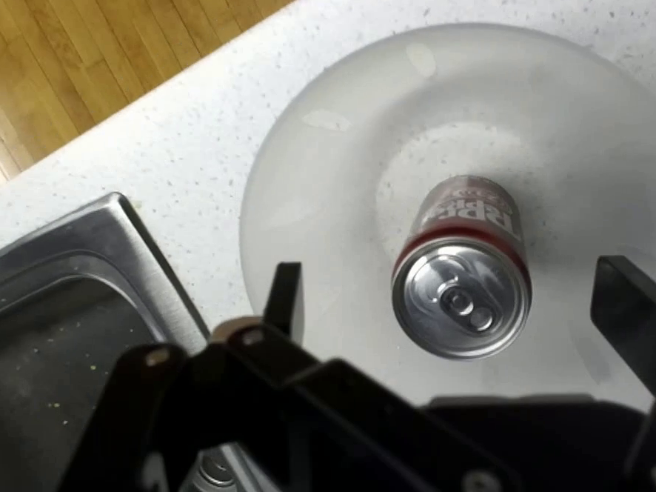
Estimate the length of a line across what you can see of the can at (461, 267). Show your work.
Real size ≈ 4.7 cm
Endpoints: (395, 267), (526, 267)
Apparent size = 526 − 395 = 131 px
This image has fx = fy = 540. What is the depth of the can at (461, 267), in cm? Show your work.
Depth = focal length × real size ÷ apparent size = 540 × 4.7 ÷ 131 = 19.4 cm
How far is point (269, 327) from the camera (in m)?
0.120
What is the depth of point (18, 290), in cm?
41.0
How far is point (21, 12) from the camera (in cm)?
130.9
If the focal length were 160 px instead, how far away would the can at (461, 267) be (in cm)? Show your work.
Depth = focal length × real size ÷ apparent size = 160 × 4.7 ÷ 131 = 5.7 cm
